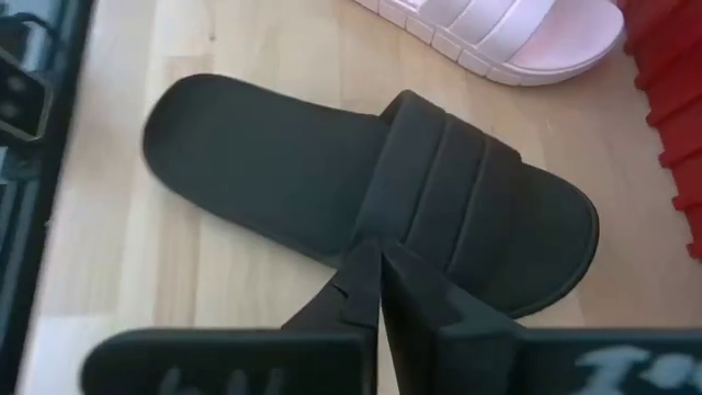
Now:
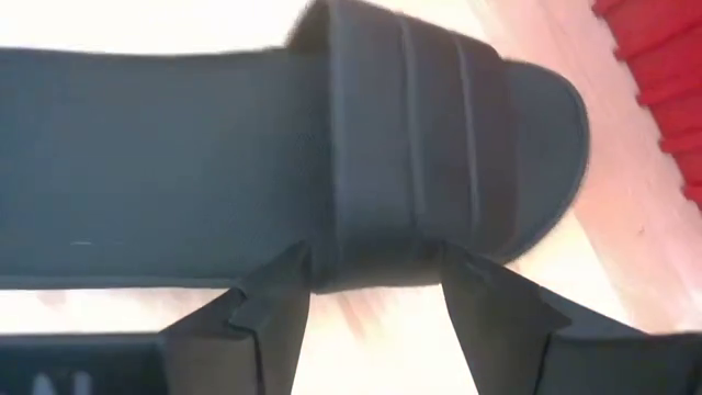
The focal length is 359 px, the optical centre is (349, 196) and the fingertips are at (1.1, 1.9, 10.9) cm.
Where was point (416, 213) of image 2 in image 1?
[408, 235]
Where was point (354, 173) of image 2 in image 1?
[378, 194]
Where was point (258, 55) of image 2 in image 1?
[357, 115]
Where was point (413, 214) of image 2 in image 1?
[406, 235]
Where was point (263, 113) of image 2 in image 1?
[349, 152]
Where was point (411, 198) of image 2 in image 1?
[410, 224]
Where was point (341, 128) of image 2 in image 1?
[380, 167]
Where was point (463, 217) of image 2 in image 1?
[445, 254]
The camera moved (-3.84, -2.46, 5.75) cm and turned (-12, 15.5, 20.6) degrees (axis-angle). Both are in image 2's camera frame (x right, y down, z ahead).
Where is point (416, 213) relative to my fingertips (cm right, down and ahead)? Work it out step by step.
Match in image 1: (408, 235)
Lens distortion: small
Corrected for the turn = (408, 235) rotated by (12, -15.5, -20.6) degrees = (308, 155)
Disparity in x = 308 - 416 = -108 px
Pixels from centre = 308 - 349 = -41 px
Depth = (focal length × move right - pixels from centre × move ahead) / disparity = (359 × (-3.84) - (-41) × 5.75) / (-108) = (-1378.56 - (-235.75)) / (-108) = -1142.81 / (-108) = 10.6 cm
Right of the camera = (x - centre x) × depth / focal length = (416 - 349) × 10.6 / 359 = 2.0 cm
Down from the camera = (y - centre y) × depth / focal length = (213 - 196) × 10.6 / 359 = 0.5 cm
Offset = (right, down, depth) - fingertips = (2.0, 0.5, 10.6) - (1.1, 1.9, 10.9) = (0.9, -1.4, -0.3) cm
Would the fingertips close on that exact spot? maybe
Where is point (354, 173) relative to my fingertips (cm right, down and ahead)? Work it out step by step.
Match in image 1: (378, 194)
Lens distortion: small
Corrected for the turn = (378, 194) rotated by (12, -15.5, -20.6) degrees = (265, 125)
Disparity in x = 265 - 354 = -89 px
Pixels from centre = 265 - 349 = -84 px
Depth = (focal length × move right - pixels from centre × move ahead) / disparity = (359 × (-3.84) - (-84) × 5.75) / (-89) = (-1378.56 - (-483)) / (-89) = -895.56 / (-89) = 10.1 cm
Right of the camera = (x - centre x) × depth / focal length = (354 - 349) × 10.1 / 359 = 0.1 cm
Down from the camera = (y - centre y) × depth / focal length = (173 - 196) × 10.1 / 359 = -0.6 cm
Offset = (right, down, depth) - fingertips = (0.1, -0.6, 10.1) - (1.1, 1.9, 10.9) = (-1.0, -2.5, -0.8) cm
Would the fingertips close on that exact spot? no
